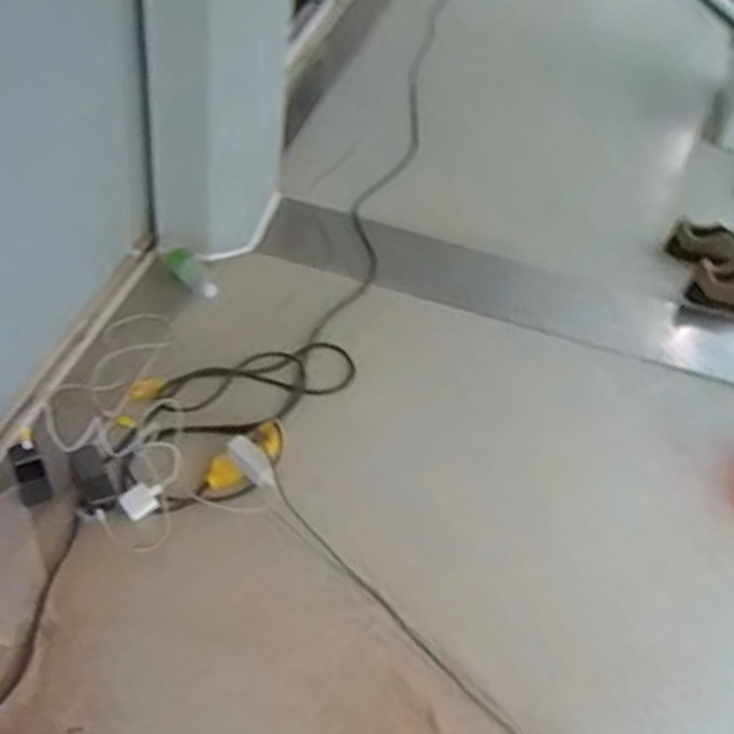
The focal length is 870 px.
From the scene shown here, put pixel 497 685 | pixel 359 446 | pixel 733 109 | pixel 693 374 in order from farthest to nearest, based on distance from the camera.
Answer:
pixel 733 109
pixel 693 374
pixel 359 446
pixel 497 685

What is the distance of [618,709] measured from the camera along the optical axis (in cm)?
147.2

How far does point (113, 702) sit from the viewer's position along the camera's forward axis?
1363 mm

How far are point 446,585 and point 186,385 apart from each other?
0.672 meters

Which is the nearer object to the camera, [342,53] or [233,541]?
[233,541]

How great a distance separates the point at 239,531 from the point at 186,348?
0.477m

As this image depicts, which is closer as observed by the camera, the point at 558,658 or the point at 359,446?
the point at 558,658

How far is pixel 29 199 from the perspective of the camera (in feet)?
6.506

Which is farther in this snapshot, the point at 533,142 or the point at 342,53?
the point at 342,53

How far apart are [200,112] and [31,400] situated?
0.741m

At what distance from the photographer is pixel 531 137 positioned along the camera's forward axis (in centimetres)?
245.3

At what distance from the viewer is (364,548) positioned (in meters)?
1.625

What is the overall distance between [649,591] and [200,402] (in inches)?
37.36

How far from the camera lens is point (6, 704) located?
4.342 ft

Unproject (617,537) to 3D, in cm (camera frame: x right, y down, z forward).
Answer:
(49.0, 33.4, 171.8)

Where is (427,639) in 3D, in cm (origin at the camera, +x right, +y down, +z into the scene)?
(10.6, 48.0, 152.5)

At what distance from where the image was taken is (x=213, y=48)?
1.862 meters

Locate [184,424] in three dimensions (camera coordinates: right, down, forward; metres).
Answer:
(-0.369, 0.116, 1.742)

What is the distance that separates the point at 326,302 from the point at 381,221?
1.239 ft

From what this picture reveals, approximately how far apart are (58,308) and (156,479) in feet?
2.731

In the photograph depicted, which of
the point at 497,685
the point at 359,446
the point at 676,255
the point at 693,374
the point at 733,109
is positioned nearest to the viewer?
the point at 497,685

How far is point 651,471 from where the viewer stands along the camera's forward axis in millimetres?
1831

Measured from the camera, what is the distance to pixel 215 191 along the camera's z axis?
213.9 cm
